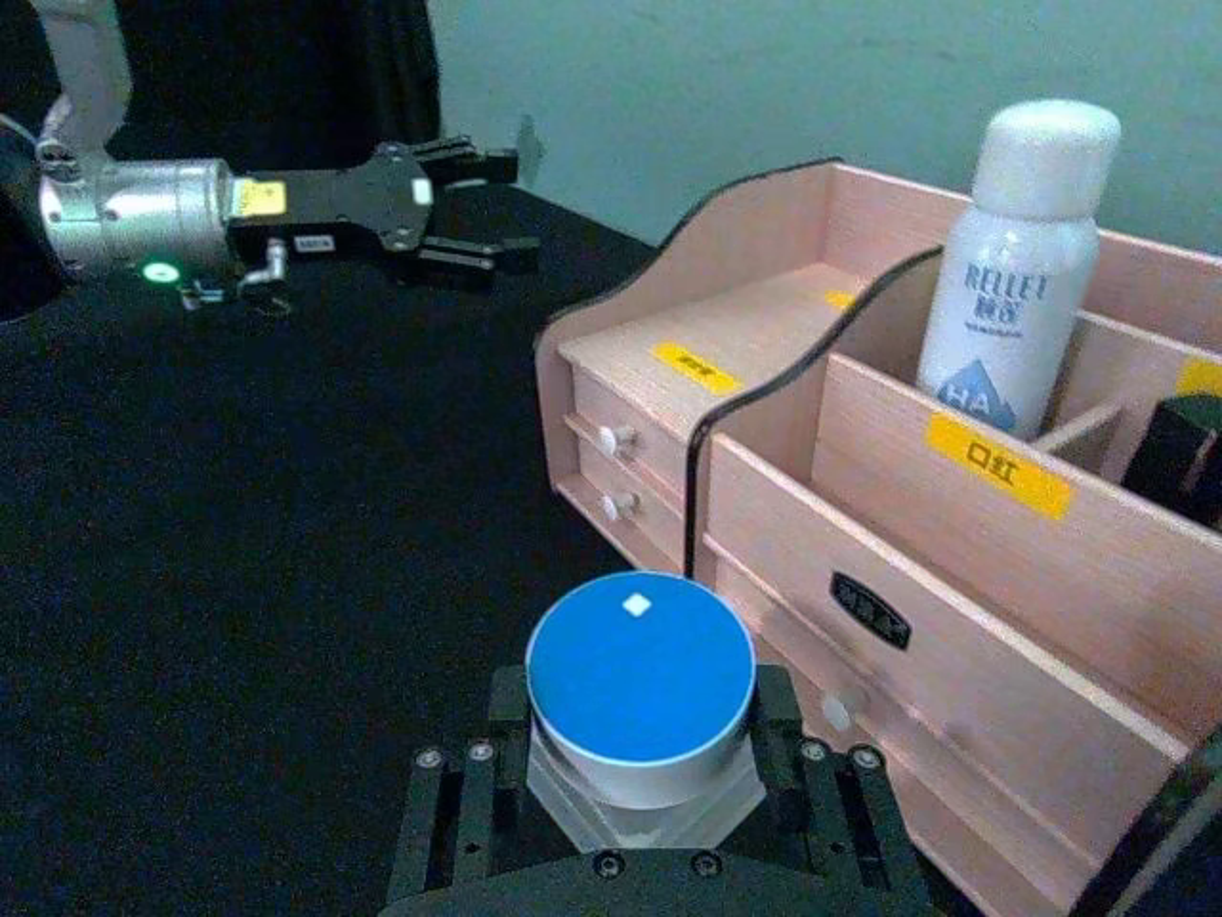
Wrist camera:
Q: What's the bottle at (1020, 256)'s width? No need to be exact.
A: about 4 centimeters
Q: Along whichever side is longest, how long is the bottle at (1020, 256)? No need to be exact.
A: about 10 centimeters
